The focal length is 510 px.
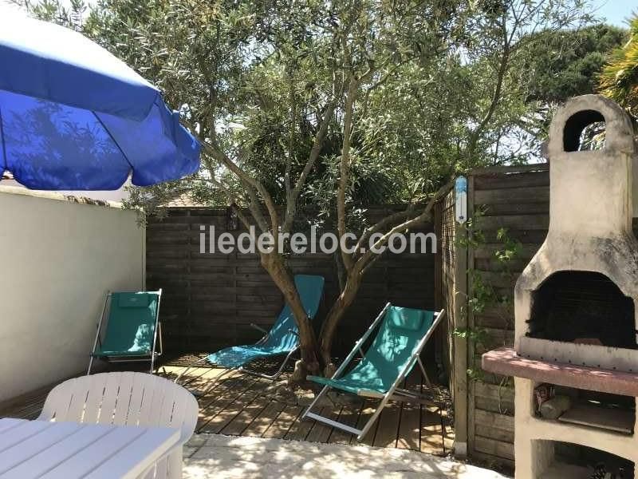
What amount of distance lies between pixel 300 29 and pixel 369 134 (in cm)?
185

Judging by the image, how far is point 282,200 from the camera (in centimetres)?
725

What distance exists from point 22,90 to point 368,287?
5.49 metres

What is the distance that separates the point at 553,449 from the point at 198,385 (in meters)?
3.78

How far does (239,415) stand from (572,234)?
338 cm

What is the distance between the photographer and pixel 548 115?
5.61 meters

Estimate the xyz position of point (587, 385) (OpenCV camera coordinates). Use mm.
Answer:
(1375, 750, 2596)

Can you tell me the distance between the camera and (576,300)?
313 centimetres

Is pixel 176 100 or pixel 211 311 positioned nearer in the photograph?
pixel 176 100

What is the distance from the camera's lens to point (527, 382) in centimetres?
296

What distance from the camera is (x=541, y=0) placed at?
4.50 metres

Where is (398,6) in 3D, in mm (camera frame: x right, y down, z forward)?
(603, -1766, 3848)

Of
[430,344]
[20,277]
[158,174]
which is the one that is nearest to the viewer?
[158,174]

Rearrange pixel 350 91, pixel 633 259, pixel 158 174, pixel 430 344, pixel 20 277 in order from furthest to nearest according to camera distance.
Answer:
pixel 430 344, pixel 20 277, pixel 350 91, pixel 158 174, pixel 633 259

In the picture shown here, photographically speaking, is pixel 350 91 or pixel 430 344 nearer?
pixel 350 91

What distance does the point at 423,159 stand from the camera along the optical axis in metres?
5.14

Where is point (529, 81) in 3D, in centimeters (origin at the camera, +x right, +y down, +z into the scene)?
(213, -159, 512)

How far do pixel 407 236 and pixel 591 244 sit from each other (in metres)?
3.91

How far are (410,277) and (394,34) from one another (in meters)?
3.50

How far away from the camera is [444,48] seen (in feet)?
13.8

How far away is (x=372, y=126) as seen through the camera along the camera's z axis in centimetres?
547

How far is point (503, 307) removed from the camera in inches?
143
